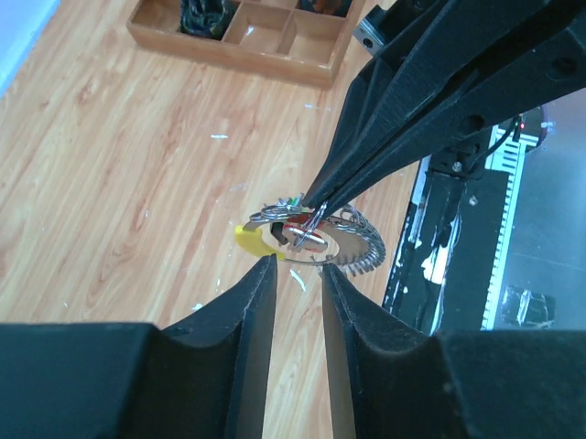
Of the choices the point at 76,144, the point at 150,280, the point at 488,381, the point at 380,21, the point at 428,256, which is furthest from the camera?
the point at 76,144

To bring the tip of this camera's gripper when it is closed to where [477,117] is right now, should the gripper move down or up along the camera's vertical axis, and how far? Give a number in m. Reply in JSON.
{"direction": "up", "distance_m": 0.060}

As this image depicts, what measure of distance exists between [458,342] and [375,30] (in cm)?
18.3

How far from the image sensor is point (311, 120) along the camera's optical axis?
53.6 cm

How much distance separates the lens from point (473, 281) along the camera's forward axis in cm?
44.4

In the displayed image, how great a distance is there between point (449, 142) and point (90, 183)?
21.77 inches

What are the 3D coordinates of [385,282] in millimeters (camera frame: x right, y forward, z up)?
(111, 456, -76)

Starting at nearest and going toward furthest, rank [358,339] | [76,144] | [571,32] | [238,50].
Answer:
[358,339] → [571,32] → [238,50] → [76,144]

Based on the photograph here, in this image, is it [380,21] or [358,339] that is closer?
[358,339]

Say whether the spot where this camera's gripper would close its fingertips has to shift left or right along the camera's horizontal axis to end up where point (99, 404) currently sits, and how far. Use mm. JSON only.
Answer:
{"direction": "left", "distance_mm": 16}

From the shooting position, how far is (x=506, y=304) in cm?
43.2

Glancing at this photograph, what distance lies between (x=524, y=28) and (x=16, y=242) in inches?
25.72

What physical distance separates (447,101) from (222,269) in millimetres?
397

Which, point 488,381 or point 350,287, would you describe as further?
point 350,287

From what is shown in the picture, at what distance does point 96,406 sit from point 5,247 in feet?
2.139

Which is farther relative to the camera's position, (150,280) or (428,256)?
(150,280)

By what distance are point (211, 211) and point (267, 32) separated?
317 mm

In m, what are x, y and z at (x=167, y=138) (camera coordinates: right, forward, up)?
(-0.204, 0.553, 0.131)

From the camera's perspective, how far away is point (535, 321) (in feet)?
1.386

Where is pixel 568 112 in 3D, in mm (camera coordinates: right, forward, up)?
(379, 497, 156)

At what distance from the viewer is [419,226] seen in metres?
0.473

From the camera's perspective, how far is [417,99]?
139 mm

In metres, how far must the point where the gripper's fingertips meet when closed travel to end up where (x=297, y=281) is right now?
0.324

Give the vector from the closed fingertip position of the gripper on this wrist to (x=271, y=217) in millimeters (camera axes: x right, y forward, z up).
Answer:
(-14, 39, 21)

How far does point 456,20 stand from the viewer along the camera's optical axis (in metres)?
0.117

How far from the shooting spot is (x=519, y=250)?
1.474 feet

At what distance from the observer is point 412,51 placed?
0.428ft
